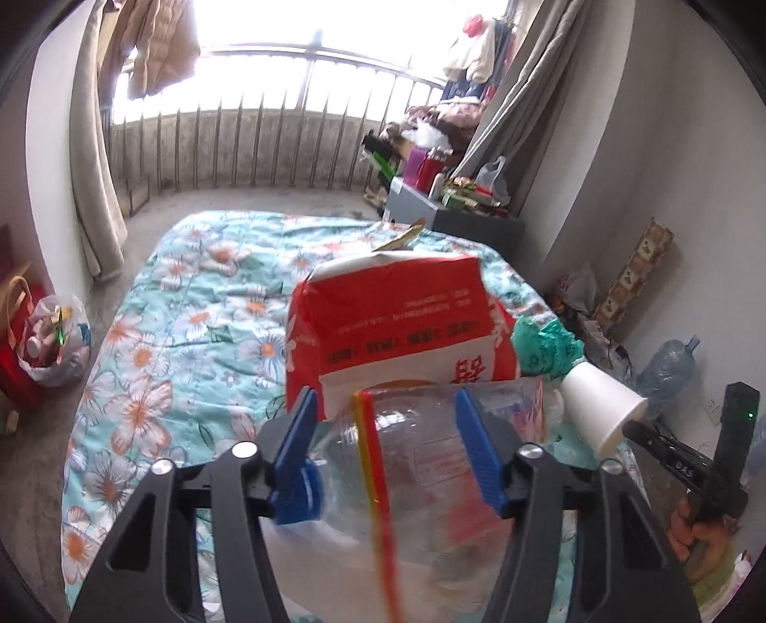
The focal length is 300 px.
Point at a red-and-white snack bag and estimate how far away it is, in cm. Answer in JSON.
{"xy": [384, 318], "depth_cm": 16.2}
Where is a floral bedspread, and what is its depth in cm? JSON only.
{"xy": [187, 375], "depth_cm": 20.6}
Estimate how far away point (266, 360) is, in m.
0.24
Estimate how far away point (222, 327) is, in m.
0.26
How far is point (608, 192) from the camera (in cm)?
108.4
